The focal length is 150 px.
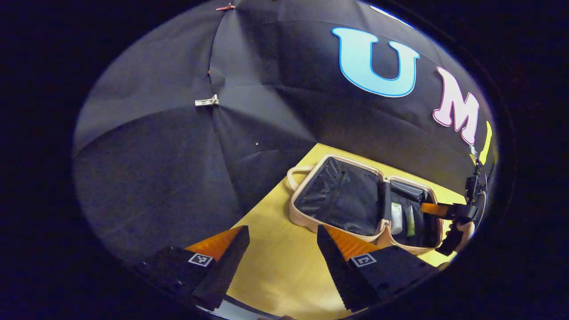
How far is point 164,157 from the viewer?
1.139 feet

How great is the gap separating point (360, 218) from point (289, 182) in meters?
0.242

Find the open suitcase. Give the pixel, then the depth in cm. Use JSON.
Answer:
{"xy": [362, 202], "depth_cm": 35.8}

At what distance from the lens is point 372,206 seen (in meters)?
0.340

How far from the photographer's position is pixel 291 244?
0.305 m

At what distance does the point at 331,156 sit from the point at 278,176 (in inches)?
12.87

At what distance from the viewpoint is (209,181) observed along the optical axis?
1.740 ft

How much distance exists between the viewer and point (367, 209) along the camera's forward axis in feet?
1.100

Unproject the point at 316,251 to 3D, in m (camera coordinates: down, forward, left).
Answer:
(0.248, 0.285, -0.071)

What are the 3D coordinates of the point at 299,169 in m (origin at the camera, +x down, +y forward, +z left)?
(0.025, 0.511, -0.041)

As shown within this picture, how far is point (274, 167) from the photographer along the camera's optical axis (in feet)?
2.388

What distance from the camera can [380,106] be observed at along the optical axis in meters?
0.399

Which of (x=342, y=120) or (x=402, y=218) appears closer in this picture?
(x=402, y=218)

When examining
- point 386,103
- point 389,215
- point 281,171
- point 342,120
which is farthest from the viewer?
point 281,171

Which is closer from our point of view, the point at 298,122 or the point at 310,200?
the point at 310,200

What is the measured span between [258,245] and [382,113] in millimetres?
618

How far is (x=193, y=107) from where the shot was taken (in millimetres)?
383

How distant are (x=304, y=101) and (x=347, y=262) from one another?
23.15 inches

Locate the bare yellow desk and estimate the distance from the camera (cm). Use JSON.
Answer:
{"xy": [275, 270], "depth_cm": 24.2}
